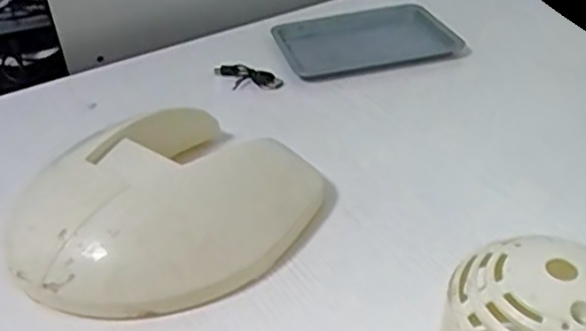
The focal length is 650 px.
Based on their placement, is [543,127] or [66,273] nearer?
[66,273]

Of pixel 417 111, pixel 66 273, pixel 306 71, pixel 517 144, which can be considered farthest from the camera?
pixel 306 71

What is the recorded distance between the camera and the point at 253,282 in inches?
15.12

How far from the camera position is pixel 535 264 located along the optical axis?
265mm

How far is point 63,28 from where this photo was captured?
2.169 ft

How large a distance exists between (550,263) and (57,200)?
27.7cm

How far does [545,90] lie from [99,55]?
457 millimetres

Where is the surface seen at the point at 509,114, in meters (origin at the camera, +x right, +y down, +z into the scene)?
(0.175, -0.041, 0.529)

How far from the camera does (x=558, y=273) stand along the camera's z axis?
0.850 feet

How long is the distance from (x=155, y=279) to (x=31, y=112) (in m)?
0.390

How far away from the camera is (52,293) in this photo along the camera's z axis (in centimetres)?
37.2

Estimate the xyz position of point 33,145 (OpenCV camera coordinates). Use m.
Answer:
(-0.298, -0.023, 0.734)

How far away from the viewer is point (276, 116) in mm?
557

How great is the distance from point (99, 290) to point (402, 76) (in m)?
0.350

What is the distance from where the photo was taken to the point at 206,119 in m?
0.499

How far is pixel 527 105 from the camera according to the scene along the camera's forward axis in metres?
0.537

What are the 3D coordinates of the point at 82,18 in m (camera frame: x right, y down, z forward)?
(-0.218, -0.153, 0.667)

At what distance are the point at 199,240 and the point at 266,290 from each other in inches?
1.98

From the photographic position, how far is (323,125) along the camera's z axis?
54.7cm

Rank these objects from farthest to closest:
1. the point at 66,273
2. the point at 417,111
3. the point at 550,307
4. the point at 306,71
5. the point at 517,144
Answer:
the point at 306,71
the point at 417,111
the point at 517,144
the point at 66,273
the point at 550,307

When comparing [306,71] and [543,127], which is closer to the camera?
[543,127]

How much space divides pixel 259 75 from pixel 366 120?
0.116m

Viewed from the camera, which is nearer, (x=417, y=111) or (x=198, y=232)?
(x=198, y=232)
